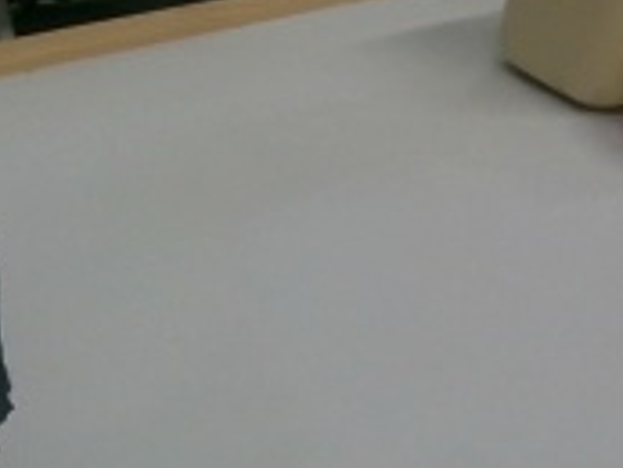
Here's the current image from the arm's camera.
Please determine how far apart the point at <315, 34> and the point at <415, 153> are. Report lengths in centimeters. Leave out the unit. 13.9
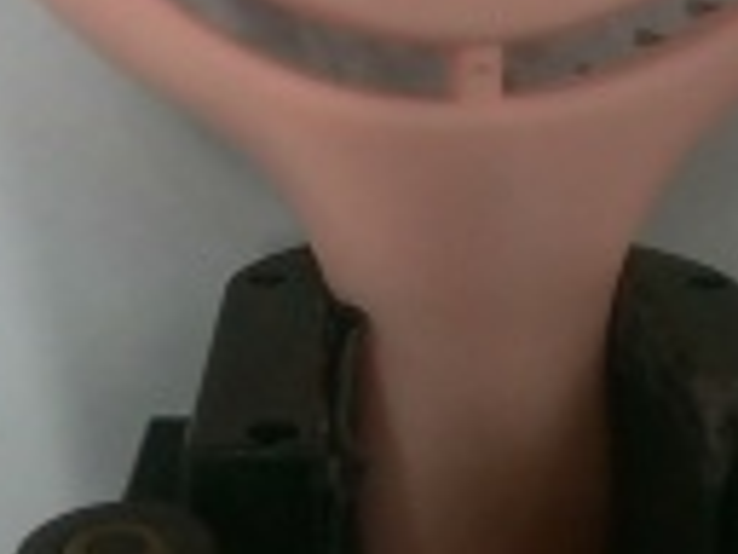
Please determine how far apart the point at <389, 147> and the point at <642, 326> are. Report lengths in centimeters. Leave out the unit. 2.1
